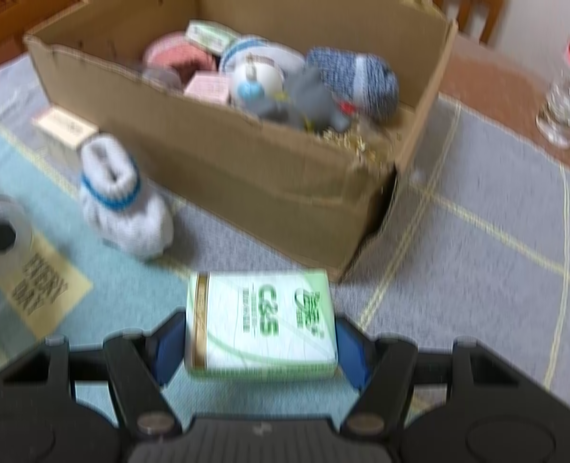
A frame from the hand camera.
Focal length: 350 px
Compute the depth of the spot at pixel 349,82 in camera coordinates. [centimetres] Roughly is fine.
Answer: 27 centimeters
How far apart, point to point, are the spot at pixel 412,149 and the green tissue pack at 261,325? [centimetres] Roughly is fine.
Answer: 9 centimeters
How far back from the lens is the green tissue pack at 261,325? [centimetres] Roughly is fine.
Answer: 12 centimeters
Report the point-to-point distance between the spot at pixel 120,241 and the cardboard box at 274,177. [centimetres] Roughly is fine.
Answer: 10 centimeters
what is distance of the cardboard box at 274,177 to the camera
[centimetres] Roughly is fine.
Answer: 16 centimeters
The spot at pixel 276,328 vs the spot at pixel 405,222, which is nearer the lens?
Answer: the spot at pixel 276,328
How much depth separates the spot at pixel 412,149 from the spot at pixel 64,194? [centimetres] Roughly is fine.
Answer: 10 centimeters
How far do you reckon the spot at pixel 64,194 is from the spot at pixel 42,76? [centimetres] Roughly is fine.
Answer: 10 centimeters
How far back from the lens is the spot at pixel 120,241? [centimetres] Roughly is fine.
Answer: 19 centimeters
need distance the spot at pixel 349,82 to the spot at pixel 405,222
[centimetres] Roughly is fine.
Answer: 12 centimeters
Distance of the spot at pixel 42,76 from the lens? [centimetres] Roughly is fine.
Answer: 22 centimeters
